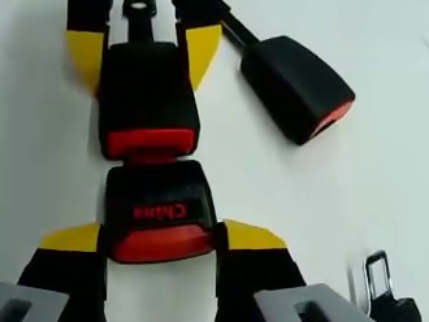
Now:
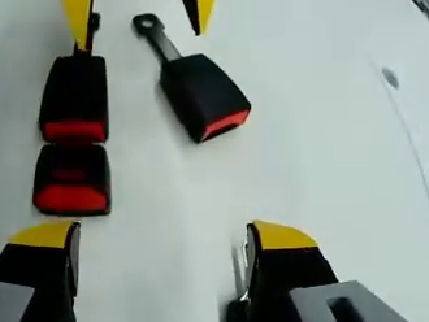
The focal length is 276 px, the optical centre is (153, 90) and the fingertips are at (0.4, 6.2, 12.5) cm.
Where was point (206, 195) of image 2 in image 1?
[317, 207]
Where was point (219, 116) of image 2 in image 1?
[327, 111]
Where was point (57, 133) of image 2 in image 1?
[126, 147]
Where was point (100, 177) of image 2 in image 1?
[203, 204]
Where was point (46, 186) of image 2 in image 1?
[126, 228]
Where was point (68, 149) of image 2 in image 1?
[146, 169]
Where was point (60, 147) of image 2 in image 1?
[132, 166]
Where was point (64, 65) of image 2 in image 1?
[118, 57]
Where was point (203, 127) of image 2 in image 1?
[313, 126]
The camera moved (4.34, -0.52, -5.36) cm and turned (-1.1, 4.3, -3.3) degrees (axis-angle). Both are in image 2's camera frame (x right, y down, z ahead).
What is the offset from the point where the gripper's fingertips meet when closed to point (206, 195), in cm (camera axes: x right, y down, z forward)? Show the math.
In image 1: (317, 207)
Lens distortion: too large to triangulate
Depth by eye ≈ 19.5 cm
Right of the camera ≈ 4.0 cm
Down from the camera ≈ 7.9 cm
Offset = (right, down, depth) - fingertips = (4.0, 7.9, 19.5) - (0.4, 6.2, 12.5) = (3.6, 1.7, 7.0) cm
Between the fingers? no
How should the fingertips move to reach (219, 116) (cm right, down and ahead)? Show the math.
In image 1: (327, 111)
Lens distortion: too large to triangulate
Depth by eye ≈ 20.3 cm
Right of the camera = (x - centre x) * depth / focal length = (219 - 153) * 20.3 / 276 = 4.9 cm
Down from the camera = (y - centre y) * depth / focal length = (116 - 90) * 20.3 / 276 = 1.9 cm
Offset = (right, down, depth) - fingertips = (4.9, 1.9, 20.3) - (0.4, 6.2, 12.5) = (4.5, -4.3, 7.8) cm
Between the fingers? no
